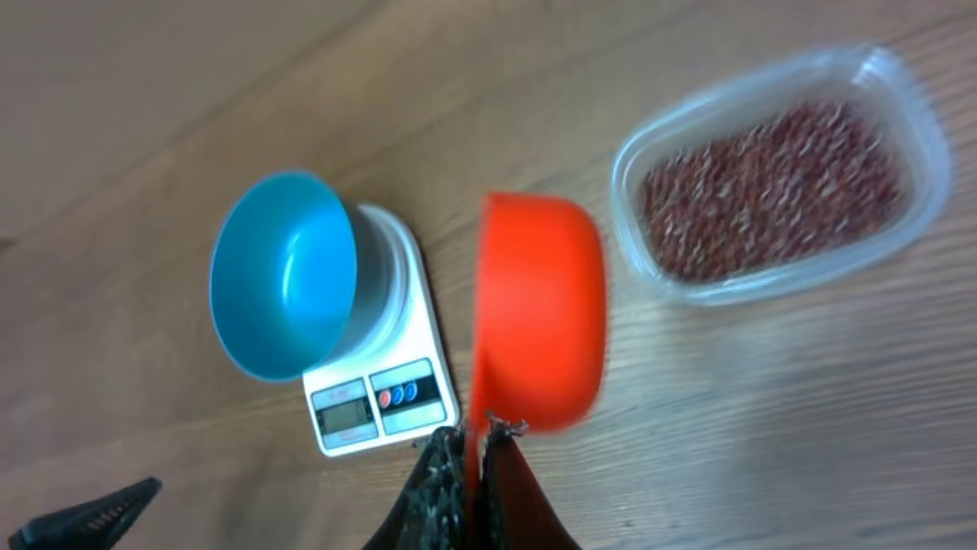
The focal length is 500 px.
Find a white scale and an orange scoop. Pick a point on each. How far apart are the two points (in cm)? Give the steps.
White scale: pixel (382, 402), depth ≈ 43.3 cm
Orange scoop: pixel (541, 300), depth ≈ 9.5 cm
Difference in the image plane ≈ 14.7 cm
Depth difference = 43.3 - 9.5 = 33.8 cm
Distance = √(difference in the image plane² + depth difference²) = √(14.7² + 33.8²) = 36.9 cm
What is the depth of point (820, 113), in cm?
29.2
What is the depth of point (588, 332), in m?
0.097
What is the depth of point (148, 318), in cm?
63.8
